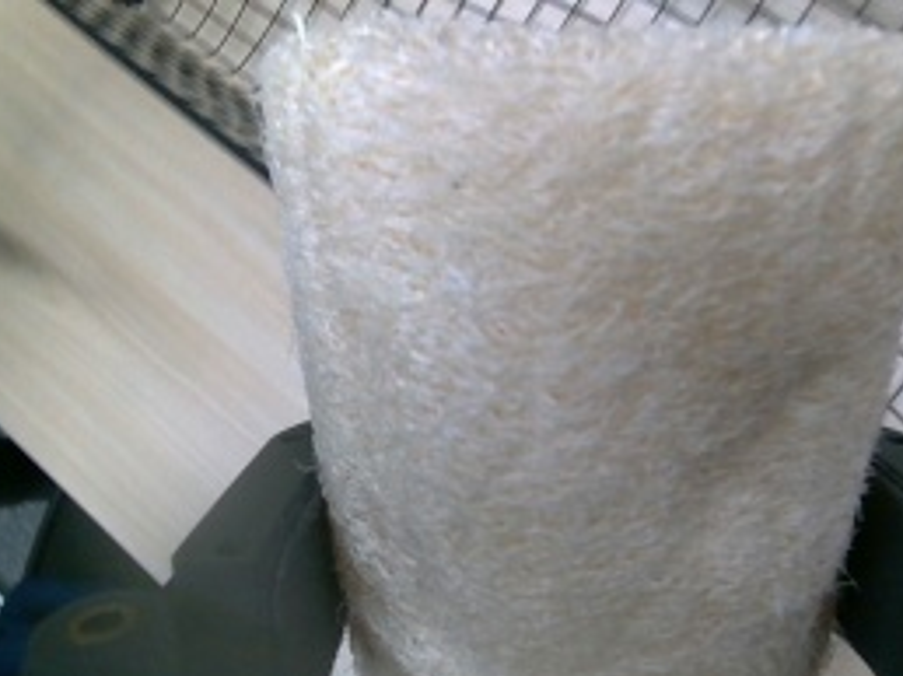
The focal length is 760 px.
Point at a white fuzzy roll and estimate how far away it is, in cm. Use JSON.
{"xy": [614, 215], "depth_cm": 5.1}
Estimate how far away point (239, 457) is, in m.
0.31
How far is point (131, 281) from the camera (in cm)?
32.4
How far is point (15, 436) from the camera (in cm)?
35.5
